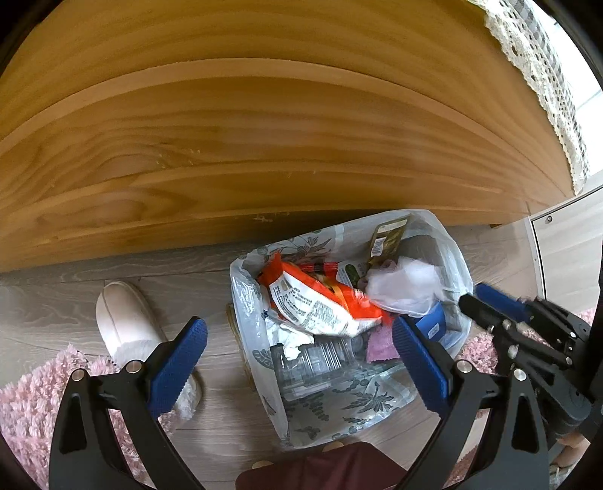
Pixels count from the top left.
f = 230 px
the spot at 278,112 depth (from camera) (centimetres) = 10.0
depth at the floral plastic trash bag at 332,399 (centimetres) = 23.6
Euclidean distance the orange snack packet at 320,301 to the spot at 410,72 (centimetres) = 19.9
